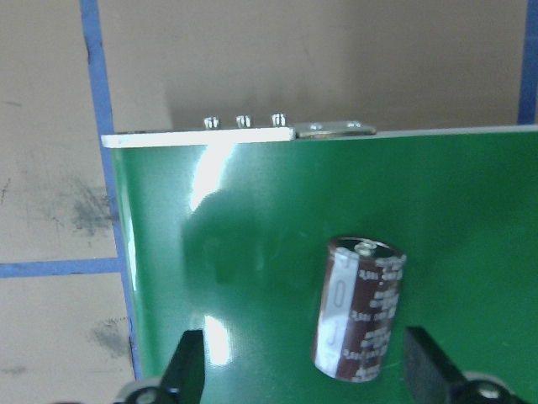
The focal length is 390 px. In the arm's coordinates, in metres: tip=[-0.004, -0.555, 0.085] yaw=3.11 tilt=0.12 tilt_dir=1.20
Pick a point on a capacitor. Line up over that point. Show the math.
Capacitor: pixel (363, 273)
Where the gripper would land: (299, 315)
Error right in the picture ≈ 0.026 m
Error up in the picture ≈ 0.027 m
Picture right, in the arm's axes = (cos(yaw), sin(yaw)) = (cos(3.11), sin(3.11)) = (-1.000, 0.032)
Picture up, in the arm's axes = (-sin(yaw), cos(yaw)) = (-0.032, -1.000)
Move = error right × picture right + error up × picture up = 0.026 × (-1.000, 0.032) + 0.027 × (-0.032, -1.000) = (-0.027, -0.026) m
New position = tip + move = (-0.004, -0.555) + (-0.027, -0.026) = (-0.031, -0.581) m
Length of the move = √((-0.027)² + (-0.026)²) = 0.037 m
Lined up before the move (within 0.02 m)? 0.037 ≥ 0.02, so no
